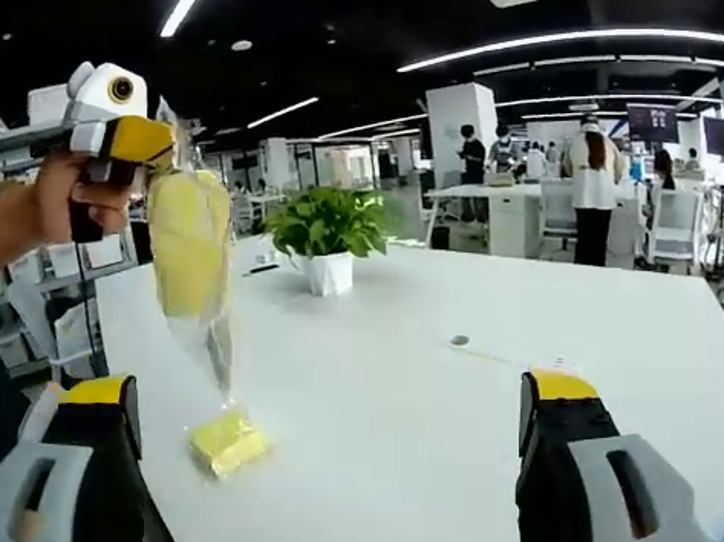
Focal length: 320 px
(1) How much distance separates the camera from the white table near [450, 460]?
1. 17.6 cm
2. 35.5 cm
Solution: 2
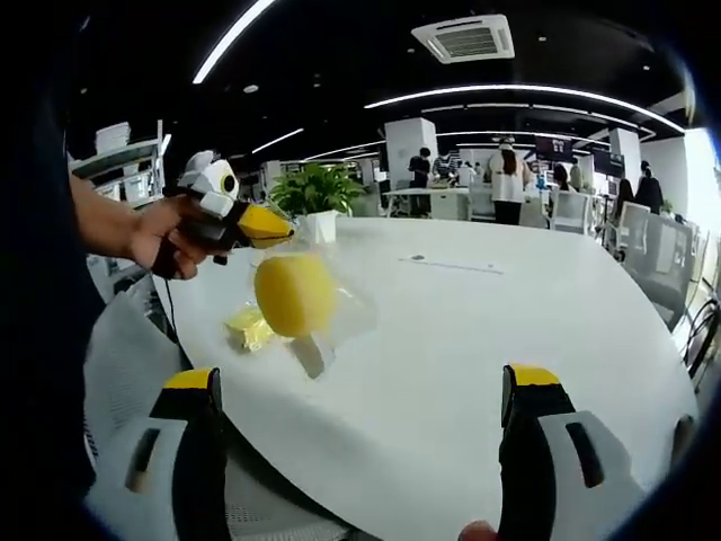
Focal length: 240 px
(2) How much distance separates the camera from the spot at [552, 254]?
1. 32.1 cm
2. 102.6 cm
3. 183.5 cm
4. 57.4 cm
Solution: 4
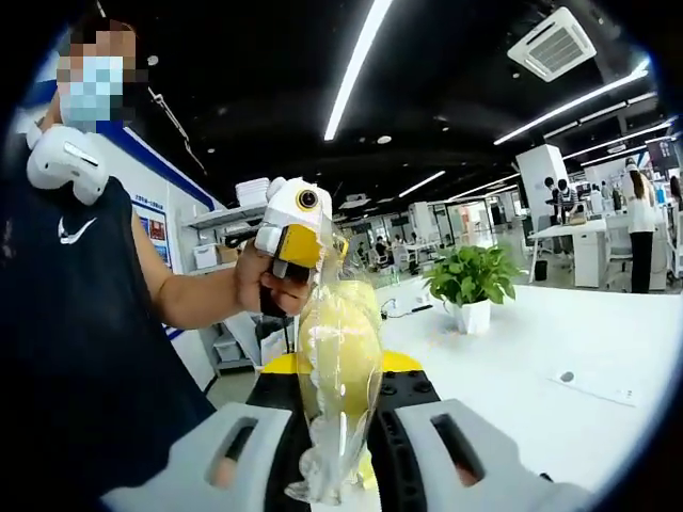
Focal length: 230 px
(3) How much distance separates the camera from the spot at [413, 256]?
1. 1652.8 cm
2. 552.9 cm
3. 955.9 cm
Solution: 2
